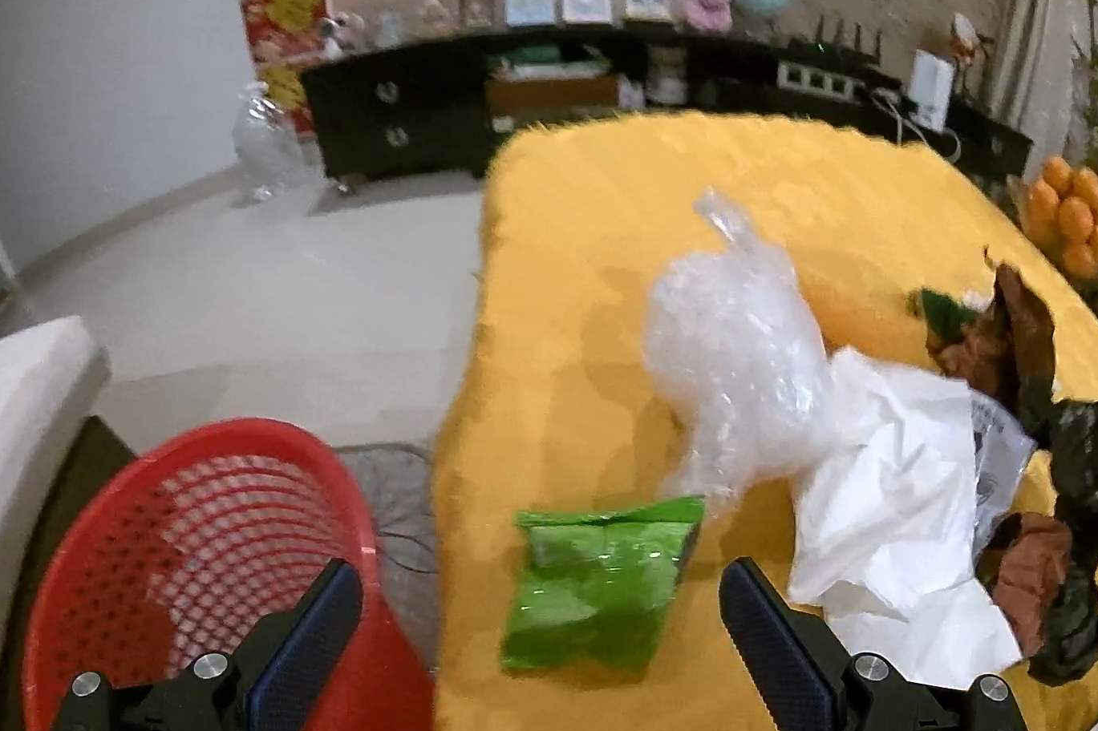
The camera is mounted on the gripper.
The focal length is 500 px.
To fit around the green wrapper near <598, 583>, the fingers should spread 0.05 m.
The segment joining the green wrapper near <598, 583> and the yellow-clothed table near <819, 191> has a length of 0.41 m.
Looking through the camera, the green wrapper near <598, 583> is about 0.14 m away.
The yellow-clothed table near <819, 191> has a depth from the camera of 0.36 m.
